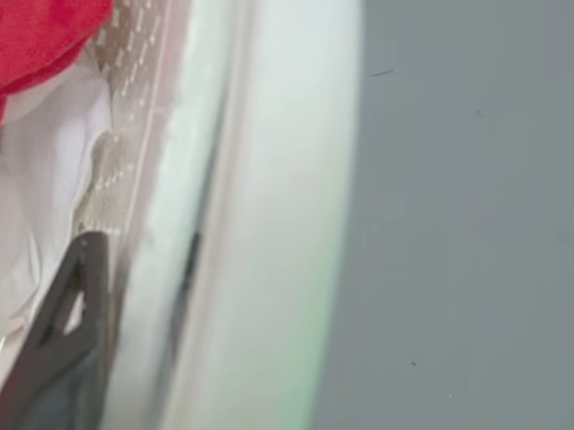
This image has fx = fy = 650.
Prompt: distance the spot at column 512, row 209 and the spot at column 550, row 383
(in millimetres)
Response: 114 mm.

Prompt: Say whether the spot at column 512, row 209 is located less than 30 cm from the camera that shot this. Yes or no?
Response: No.

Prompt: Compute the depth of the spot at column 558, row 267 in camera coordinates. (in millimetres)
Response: 480 mm.

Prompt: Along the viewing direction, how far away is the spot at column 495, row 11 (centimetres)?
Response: 50.9 cm.

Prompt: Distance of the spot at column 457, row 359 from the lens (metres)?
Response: 0.445 m.

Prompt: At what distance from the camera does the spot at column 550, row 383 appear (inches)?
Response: 18.0 in.

